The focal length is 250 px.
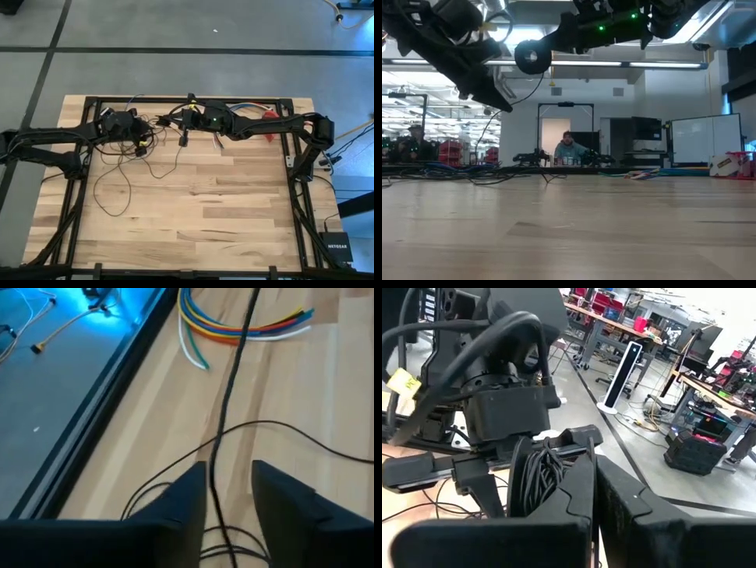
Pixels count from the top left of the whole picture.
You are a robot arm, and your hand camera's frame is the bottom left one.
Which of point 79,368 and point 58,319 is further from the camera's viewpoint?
point 58,319

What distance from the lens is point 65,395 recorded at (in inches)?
73.61

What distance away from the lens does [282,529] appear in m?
0.072

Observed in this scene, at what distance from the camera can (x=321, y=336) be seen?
1.031 feet

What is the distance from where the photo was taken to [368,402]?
0.807 feet

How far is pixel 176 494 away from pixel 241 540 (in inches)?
6.77

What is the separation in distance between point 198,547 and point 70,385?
81.03 inches

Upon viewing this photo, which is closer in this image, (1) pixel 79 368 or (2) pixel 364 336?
(2) pixel 364 336

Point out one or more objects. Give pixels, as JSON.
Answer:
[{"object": "multicoloured wires", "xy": [237, 327]}, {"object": "cords", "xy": [218, 439]}]

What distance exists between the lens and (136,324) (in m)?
2.149

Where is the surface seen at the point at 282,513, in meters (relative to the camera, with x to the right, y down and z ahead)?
(0.028, 0.025, 0.071)

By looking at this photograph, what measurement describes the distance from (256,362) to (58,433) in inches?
63.78

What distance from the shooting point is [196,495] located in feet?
0.251

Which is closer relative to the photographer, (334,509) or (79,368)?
(334,509)

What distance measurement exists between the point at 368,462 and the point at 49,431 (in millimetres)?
1824

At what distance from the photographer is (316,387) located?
0.276m

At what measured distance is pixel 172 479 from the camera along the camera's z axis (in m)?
0.272

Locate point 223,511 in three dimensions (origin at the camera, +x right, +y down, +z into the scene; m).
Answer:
(0.034, 0.078, 0.236)
